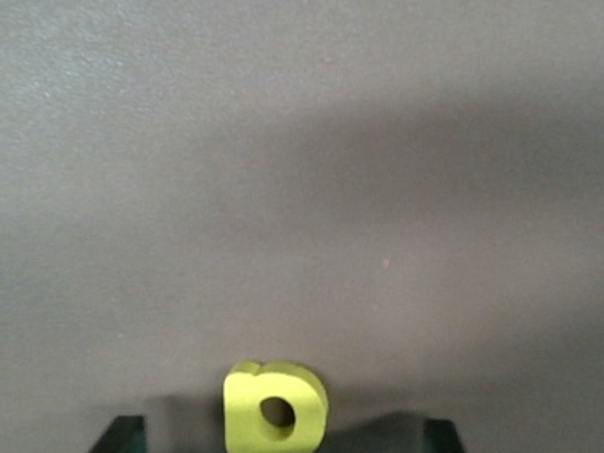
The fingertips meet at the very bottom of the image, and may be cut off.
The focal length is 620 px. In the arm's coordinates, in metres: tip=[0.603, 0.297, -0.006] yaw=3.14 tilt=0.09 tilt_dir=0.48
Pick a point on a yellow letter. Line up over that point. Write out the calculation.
Yellow letter: at (253, 437)
Going straight down, the gripper lands at: (289, 445)
Offset right in the picture ≈ -0.007 m
Offset up in the picture ≈ 0.007 m
Picture right, in the arm's axes = (cos(yaw), sin(yaw)) = (cos(3.14), sin(3.14)) = (-1.000, 0.002)
Picture up, in the arm's axes = (-sin(yaw), cos(yaw)) = (-0.002, -1.000)
Move = offset right · picture right + offset up · picture up = -0.007 · (-1.000, 0.002) + 0.007 · (-0.002, -1.000) = (0.007, -0.007) m
Goal = tip + move = (0.603, 0.297) + (0.007, -0.007) = (0.610, 0.290) m
Distance to move = √(0.007² + (-0.007)²) = 0.010 m
Lined up before moving (within 0.02 m)? 0.010 < 0.02, so yes
